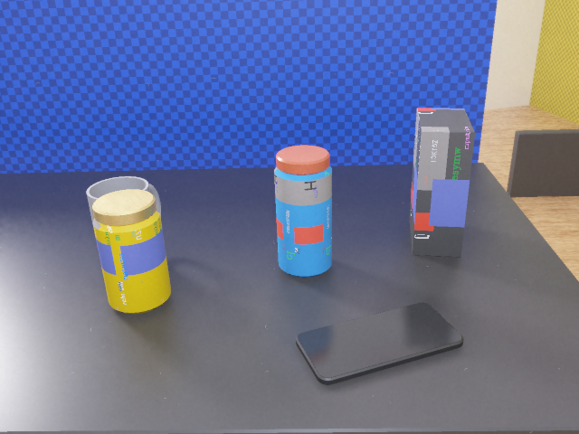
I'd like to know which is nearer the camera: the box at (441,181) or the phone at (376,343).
phone

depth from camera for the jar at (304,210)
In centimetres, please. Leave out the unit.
63.7

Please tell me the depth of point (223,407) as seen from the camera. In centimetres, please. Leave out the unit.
49.8

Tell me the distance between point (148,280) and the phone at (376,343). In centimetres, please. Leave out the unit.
24.6

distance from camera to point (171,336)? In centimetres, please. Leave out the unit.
59.0

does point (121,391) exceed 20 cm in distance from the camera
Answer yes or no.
Yes

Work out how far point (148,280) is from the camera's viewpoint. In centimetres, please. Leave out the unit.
61.0

